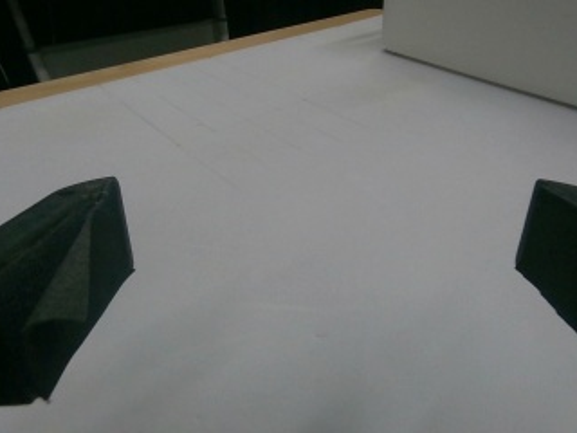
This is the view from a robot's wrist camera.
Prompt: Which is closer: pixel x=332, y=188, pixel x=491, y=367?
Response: Pixel x=491, y=367.

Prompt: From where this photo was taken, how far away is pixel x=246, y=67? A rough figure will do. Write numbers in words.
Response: Four hundred nine millimetres.

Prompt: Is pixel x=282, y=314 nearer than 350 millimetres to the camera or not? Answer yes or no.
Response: Yes.

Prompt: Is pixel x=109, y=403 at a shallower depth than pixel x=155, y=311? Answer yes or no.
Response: Yes.

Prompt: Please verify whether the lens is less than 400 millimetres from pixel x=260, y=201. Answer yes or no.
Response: Yes.

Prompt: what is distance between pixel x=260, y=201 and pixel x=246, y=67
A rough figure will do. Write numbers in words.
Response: Two hundred thirty-one millimetres.

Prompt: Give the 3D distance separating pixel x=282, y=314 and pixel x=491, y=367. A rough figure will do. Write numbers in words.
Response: Eighty-six millimetres.

